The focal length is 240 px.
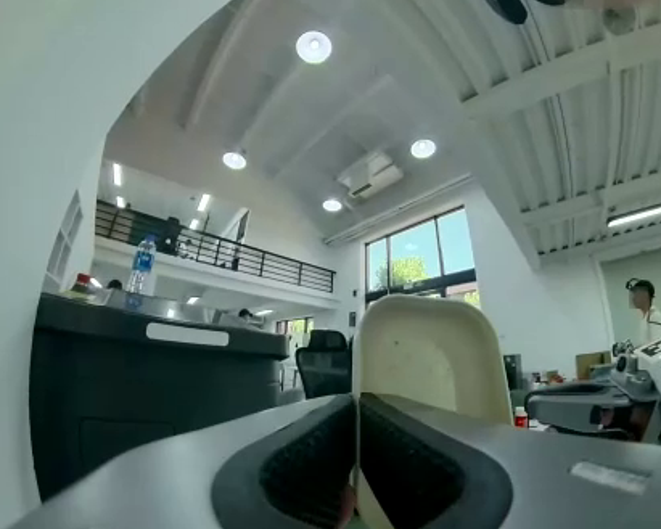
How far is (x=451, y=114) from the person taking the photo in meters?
1.297

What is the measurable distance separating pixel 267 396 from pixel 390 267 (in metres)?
6.361

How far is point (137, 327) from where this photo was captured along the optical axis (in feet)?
0.933

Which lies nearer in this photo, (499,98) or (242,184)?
(499,98)

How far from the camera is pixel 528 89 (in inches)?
41.01

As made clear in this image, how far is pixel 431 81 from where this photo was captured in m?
1.112

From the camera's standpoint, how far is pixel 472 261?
4.836m

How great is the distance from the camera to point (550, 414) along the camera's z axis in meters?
0.151

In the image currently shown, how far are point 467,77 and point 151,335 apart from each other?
196.4 cm

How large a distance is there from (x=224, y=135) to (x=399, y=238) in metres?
5.253

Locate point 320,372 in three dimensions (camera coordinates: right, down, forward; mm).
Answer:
(-81, 792, 1692)

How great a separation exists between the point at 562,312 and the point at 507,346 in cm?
118.0

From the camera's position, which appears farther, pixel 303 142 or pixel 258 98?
pixel 303 142

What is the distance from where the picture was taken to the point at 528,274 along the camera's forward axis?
3.722 meters

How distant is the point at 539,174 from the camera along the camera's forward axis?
1.884m

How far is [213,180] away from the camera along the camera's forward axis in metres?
5.620

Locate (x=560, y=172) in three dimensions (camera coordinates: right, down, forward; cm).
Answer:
(230.3, -97.9, 177.3)

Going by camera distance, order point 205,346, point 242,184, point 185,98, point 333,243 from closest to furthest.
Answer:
point 205,346, point 185,98, point 242,184, point 333,243

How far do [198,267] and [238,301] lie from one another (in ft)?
4.343

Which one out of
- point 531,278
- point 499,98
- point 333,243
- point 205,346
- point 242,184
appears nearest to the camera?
point 205,346

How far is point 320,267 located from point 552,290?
233.47 inches

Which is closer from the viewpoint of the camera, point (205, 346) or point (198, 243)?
point (205, 346)

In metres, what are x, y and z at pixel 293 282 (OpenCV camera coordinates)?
(-1.035, 0.489, 6.754)
